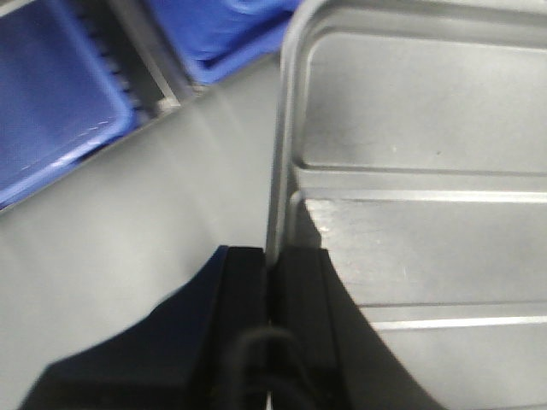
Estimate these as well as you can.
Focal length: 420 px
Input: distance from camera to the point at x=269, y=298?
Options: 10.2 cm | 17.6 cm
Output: 10.2 cm
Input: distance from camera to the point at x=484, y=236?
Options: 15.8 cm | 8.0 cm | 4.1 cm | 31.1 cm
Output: 15.8 cm
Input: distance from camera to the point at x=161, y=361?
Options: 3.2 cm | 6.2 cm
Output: 6.2 cm
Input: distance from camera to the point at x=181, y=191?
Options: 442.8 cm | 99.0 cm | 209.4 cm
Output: 99.0 cm
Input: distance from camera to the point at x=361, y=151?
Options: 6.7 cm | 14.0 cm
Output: 14.0 cm
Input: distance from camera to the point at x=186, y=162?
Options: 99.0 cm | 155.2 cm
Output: 99.0 cm
